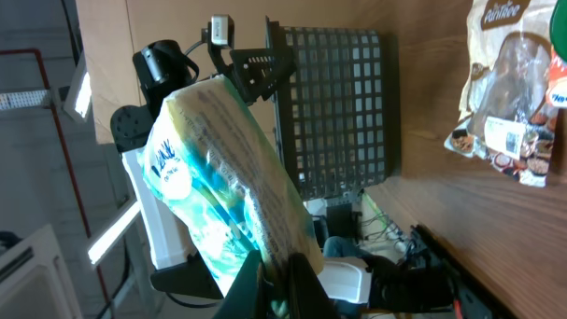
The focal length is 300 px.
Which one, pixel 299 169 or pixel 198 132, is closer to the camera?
pixel 198 132

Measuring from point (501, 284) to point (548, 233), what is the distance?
118mm

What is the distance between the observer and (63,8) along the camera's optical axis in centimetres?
267.1

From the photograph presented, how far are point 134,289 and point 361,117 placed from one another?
3180mm

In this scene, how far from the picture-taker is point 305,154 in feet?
2.051

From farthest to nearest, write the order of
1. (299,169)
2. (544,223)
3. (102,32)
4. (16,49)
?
(16,49), (102,32), (299,169), (544,223)

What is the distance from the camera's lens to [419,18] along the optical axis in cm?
54.2

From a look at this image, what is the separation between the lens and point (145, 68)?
0.424 metres

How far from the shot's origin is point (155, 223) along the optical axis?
43.1 centimetres

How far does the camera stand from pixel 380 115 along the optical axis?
0.657 m

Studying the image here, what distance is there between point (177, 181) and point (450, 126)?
49.7cm

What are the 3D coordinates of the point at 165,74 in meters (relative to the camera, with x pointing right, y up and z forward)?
(-0.163, 0.118, 0.418)

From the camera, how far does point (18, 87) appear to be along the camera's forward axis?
8.834 ft

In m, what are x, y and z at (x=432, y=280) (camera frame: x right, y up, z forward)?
(0.233, -0.190, 0.473)

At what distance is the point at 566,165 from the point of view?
29.9 centimetres

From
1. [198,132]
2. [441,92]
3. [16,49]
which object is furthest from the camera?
[16,49]

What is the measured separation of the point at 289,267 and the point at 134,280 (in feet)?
11.289

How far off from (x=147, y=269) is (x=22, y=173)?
1.403 meters

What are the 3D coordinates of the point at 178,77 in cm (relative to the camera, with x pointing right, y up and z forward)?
(-14.7, 11.5, 42.6)

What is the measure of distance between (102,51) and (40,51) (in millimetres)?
2550

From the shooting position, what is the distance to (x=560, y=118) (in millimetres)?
301

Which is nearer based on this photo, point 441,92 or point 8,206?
point 441,92
